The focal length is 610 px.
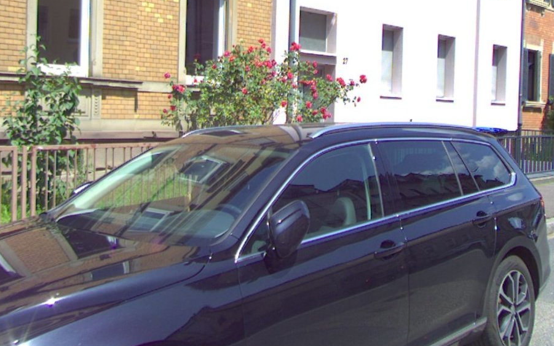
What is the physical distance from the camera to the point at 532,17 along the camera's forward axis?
2003cm

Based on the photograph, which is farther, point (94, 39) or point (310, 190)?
point (94, 39)

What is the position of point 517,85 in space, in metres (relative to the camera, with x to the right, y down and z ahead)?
(7.19, -2.58, 19.20)

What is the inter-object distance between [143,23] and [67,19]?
209 cm

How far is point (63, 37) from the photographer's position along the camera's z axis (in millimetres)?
11198

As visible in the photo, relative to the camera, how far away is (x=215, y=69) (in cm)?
999

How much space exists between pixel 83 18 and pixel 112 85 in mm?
1118

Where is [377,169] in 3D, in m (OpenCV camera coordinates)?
(0.52, -0.02, 3.35)

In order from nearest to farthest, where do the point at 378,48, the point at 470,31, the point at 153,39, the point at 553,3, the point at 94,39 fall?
the point at 94,39 → the point at 153,39 → the point at 378,48 → the point at 470,31 → the point at 553,3

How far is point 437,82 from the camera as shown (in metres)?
16.3

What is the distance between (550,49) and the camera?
69.1ft

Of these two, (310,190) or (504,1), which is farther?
(504,1)

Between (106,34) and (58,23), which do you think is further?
(58,23)

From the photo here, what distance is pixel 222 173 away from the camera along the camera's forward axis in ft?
13.2

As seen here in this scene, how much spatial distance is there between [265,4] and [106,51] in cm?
376

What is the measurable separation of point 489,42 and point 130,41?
39.0ft

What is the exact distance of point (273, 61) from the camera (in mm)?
9840

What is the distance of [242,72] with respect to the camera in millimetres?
8994

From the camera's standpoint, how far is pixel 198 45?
1363cm

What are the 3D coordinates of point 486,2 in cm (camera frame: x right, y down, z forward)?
(584, -466, 1760)

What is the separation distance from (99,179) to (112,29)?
633cm

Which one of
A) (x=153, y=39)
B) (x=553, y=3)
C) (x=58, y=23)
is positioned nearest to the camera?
(x=153, y=39)

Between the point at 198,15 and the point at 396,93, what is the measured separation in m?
5.17
